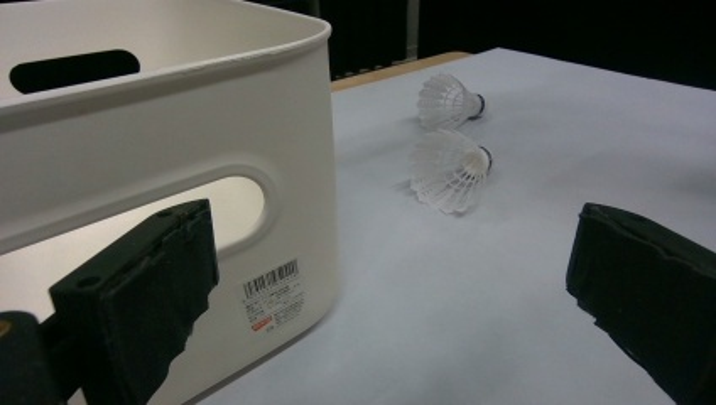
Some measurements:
**Question:** Pick the nearer of the point at (x=100, y=110) and the point at (x=590, y=81). Reply in plain English.
**Answer:** In the comparison between the point at (x=100, y=110) and the point at (x=590, y=81), the closer to the camera is the point at (x=100, y=110).

**Question:** Pick the nearer of the point at (x=129, y=193) and the point at (x=531, y=70). Reply in plain English.
**Answer:** In the comparison between the point at (x=129, y=193) and the point at (x=531, y=70), the closer to the camera is the point at (x=129, y=193).

**Question:** Pick the nearer of the point at (x=566, y=247) and the point at (x=392, y=140). Reply in plain English.
**Answer:** In the comparison between the point at (x=566, y=247) and the point at (x=392, y=140), the closer to the camera is the point at (x=566, y=247).

